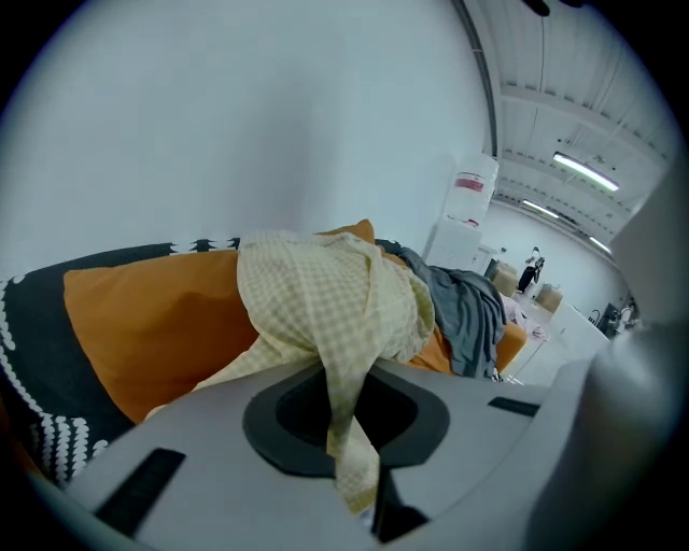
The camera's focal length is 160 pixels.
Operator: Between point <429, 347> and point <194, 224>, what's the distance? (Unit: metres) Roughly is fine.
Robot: 0.59
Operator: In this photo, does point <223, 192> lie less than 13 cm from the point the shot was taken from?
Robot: No
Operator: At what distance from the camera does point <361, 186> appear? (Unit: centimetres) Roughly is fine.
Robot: 44
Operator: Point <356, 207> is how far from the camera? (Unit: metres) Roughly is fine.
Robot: 0.46
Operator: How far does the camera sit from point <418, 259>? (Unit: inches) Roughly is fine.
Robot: 20
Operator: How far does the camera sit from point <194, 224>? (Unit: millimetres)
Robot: 221
